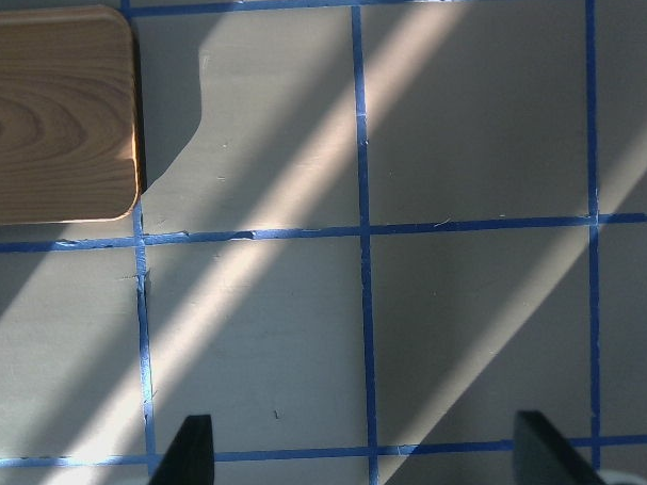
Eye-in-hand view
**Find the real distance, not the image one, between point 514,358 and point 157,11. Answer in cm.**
around 53.0 centimeters

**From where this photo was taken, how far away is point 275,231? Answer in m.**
around 0.527 meters

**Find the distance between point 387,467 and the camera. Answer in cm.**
around 53.6 centimeters

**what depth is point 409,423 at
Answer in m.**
around 0.534 meters

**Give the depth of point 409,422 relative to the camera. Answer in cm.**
around 53.4 centimeters

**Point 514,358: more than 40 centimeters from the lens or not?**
yes

